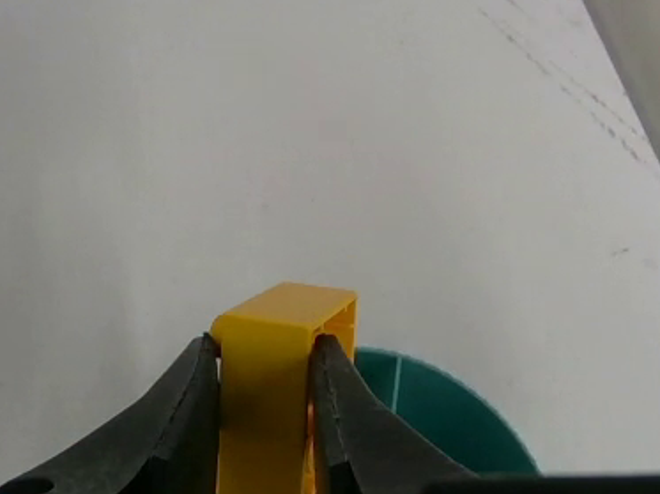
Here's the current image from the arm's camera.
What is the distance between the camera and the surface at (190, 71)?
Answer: 41.7 cm
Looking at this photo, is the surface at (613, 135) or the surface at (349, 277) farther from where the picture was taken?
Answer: the surface at (613, 135)
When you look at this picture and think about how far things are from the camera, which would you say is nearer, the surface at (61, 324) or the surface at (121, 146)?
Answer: the surface at (61, 324)
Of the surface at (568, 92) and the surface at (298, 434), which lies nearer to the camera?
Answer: the surface at (298, 434)
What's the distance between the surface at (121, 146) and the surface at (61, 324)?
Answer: 10.8 cm
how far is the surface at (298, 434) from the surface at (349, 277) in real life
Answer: 25.3 cm
